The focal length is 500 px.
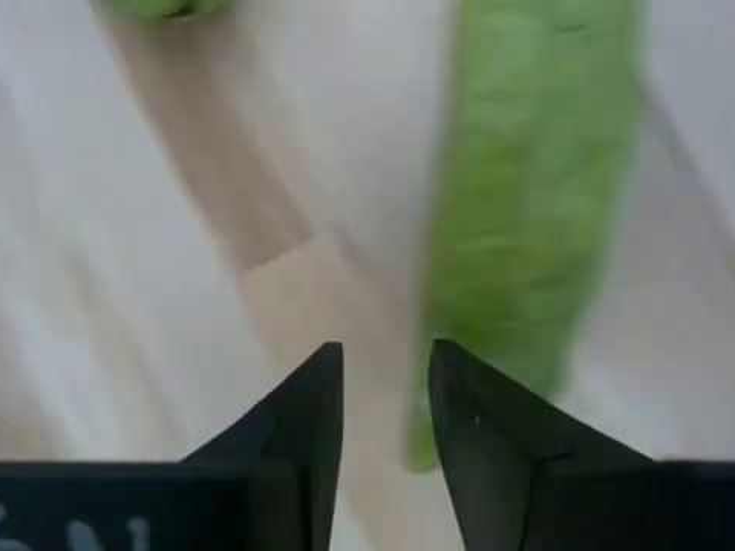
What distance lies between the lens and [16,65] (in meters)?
0.168

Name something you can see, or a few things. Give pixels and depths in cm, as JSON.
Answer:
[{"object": "long pale-green vegetable", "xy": [535, 199], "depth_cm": 10.3}]

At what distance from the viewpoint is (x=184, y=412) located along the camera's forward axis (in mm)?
168

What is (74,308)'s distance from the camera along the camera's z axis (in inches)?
6.80

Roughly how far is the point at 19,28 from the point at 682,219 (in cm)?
22.1

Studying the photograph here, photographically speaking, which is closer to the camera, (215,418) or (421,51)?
(421,51)

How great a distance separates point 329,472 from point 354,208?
88mm

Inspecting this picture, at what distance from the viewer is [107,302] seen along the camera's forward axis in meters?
0.170

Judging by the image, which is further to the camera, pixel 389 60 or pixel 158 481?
pixel 389 60

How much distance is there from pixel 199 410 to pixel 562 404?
0.116 m

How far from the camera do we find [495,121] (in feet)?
0.334

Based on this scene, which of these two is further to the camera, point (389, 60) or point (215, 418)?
point (215, 418)

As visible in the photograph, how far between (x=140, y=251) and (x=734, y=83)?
17.9 centimetres

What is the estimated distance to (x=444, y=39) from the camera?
14.1 centimetres

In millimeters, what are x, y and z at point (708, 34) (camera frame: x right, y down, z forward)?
(86, -61, 129)

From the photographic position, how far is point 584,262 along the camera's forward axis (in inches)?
4.20

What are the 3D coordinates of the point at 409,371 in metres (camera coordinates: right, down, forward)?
(0.013, 0.029, 0.152)

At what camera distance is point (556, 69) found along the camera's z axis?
0.099 meters
